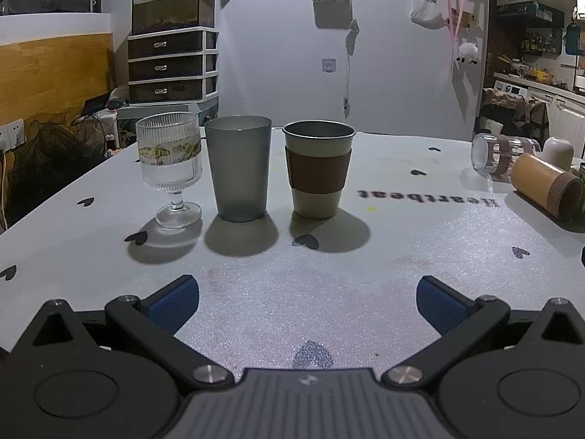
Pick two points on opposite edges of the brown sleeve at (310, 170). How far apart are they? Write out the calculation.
Real size ≈ 6.6 cm
Opposite edges: (288, 170), (346, 172)
Apparent size = √((346 − 288)² + (172 − 170)²) = 58 px
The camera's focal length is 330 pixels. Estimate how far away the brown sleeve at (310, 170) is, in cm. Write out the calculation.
Depth = focal length × real size / apparent size = 330 × 6.6 / 58 = 37.6 cm
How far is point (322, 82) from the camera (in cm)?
129.2
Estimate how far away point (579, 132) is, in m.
1.617
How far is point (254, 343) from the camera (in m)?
0.224
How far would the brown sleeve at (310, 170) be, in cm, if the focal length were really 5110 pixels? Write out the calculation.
Depth = focal length × real size / apparent size = 5110 × 6.6 / 58 = 581.5 cm
